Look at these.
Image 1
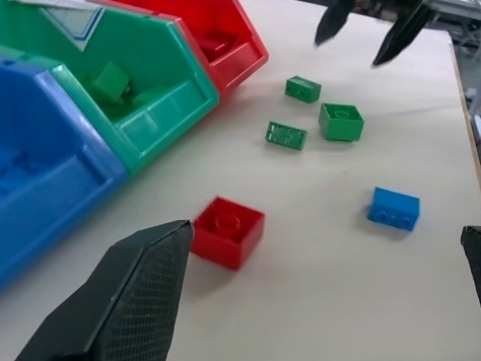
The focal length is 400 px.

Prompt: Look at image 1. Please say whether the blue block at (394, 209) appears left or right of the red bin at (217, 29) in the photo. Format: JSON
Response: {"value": "right"}

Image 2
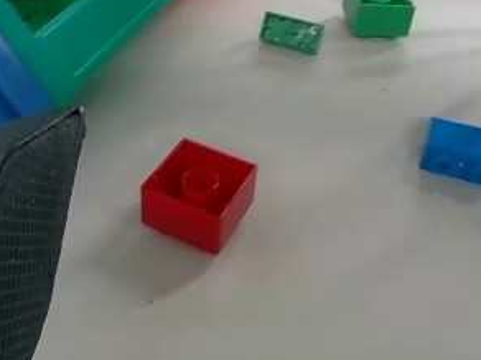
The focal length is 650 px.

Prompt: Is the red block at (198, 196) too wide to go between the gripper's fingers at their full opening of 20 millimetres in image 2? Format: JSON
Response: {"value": true}

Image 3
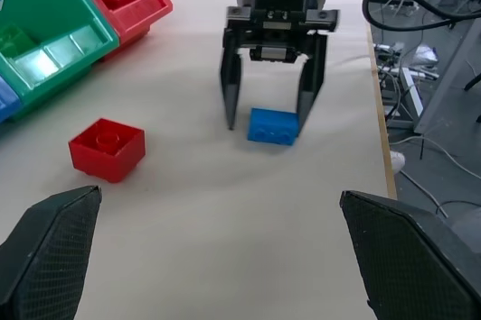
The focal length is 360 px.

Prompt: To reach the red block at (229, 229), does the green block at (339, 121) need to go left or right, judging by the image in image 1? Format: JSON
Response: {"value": "left"}

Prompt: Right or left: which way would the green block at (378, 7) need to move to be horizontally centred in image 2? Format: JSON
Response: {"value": "left"}

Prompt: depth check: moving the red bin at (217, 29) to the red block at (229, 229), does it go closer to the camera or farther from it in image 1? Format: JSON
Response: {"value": "closer"}

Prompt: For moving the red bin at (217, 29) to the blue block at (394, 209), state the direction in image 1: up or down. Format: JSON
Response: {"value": "down"}

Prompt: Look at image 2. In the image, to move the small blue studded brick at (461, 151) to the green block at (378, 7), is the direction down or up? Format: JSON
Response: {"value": "up"}

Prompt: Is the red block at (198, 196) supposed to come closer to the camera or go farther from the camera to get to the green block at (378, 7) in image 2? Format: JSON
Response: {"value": "farther"}

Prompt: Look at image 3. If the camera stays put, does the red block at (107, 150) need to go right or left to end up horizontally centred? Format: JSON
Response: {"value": "right"}

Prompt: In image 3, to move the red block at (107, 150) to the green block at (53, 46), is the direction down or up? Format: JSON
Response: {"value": "up"}

